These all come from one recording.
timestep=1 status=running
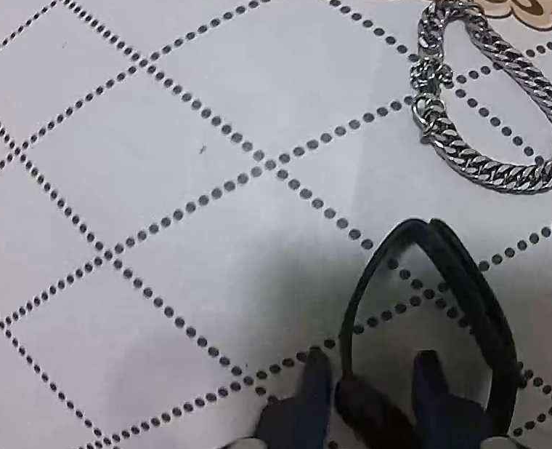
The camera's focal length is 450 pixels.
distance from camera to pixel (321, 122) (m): 0.138
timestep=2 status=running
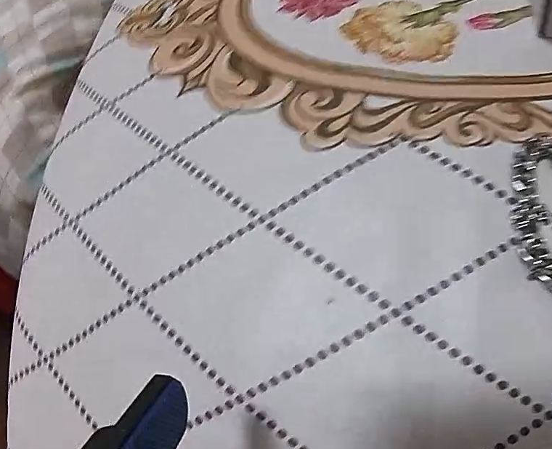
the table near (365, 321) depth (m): 0.146
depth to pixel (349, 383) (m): 0.141
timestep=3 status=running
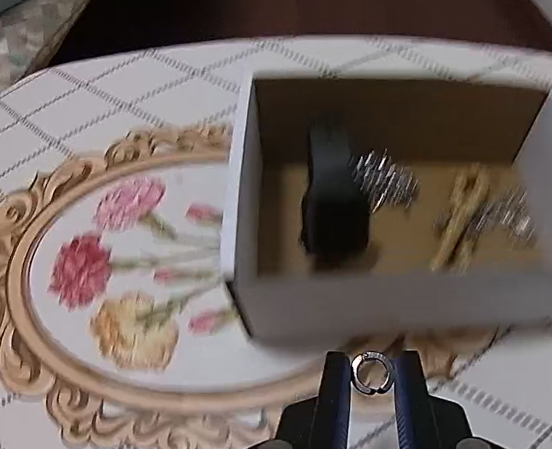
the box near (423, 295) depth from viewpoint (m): 0.175
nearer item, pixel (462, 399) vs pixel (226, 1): pixel (462, 399)
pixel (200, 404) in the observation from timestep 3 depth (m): 0.206
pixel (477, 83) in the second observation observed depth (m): 0.165
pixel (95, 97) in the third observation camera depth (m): 0.341
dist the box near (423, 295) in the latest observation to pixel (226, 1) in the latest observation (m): 1.307
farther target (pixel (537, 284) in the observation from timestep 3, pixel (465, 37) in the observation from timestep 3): pixel (465, 37) in the observation from timestep 3
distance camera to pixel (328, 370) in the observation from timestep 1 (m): 0.108
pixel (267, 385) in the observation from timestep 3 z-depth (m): 0.209
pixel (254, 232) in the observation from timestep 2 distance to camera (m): 0.173
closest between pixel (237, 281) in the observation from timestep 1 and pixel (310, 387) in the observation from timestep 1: pixel (310, 387) in the observation from timestep 1
